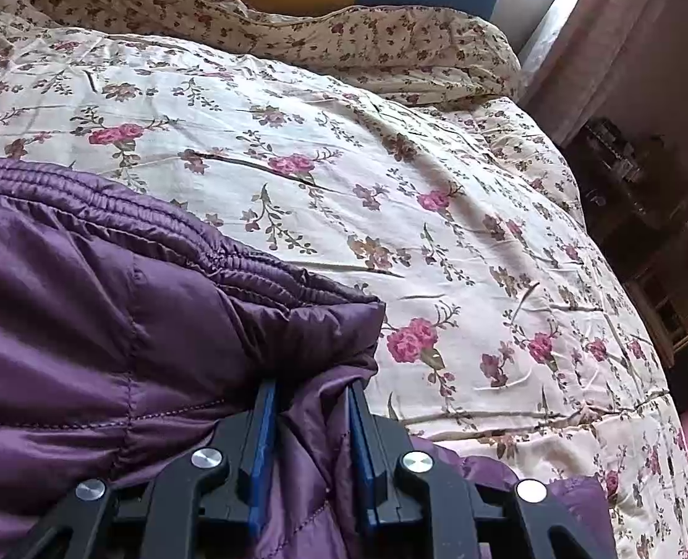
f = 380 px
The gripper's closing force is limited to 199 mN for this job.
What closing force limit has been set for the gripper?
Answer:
199 mN
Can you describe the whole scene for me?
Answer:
A black gripper with blue-edged jaws pinches some glossy purple padded fabric in the foreground. Beneath and beyond it spreads a wrinkled cream cover printed with pink and brown flowers, with more floral fabric at the far end. On the right, pinkish drapery hangs near a dim, cluttered corner.
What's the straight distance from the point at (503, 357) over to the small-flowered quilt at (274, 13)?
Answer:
Approximately 0.796 meters.
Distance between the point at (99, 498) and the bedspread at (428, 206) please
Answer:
Estimated: 0.244 meters.
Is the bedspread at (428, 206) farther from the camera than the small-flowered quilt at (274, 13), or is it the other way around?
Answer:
The more distant is the small-flowered quilt.
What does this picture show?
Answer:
A two-jawed black gripper is holding a fold of shiny purple quilted fabric over a cream bed cover printed with flowers.
